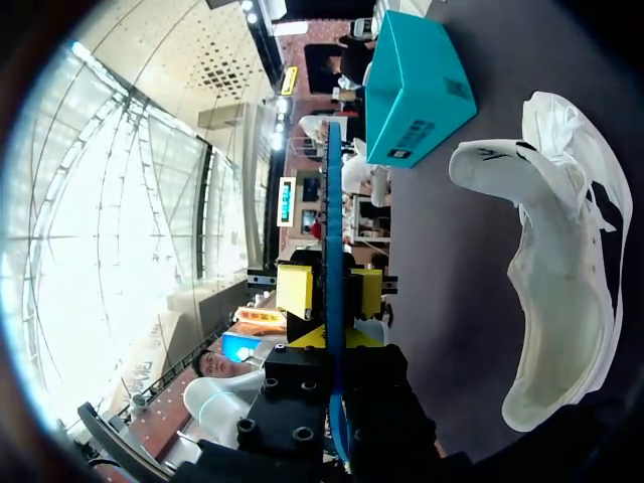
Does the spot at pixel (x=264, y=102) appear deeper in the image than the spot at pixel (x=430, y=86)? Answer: yes
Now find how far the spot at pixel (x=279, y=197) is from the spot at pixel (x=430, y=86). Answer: Just about 679 centimeters.
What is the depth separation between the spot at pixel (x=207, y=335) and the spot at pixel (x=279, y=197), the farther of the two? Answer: The spot at pixel (x=279, y=197) sits 194 centimeters further back.
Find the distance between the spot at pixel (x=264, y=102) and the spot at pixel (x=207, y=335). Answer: Best guess: 695 centimeters.
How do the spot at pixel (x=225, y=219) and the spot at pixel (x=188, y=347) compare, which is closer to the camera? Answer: Going with the spot at pixel (x=188, y=347).
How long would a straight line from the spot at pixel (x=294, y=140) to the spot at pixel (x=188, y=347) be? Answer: Roughly 661 centimeters.
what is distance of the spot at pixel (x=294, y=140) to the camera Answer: The camera is 595 centimeters from the spot at pixel (x=294, y=140).
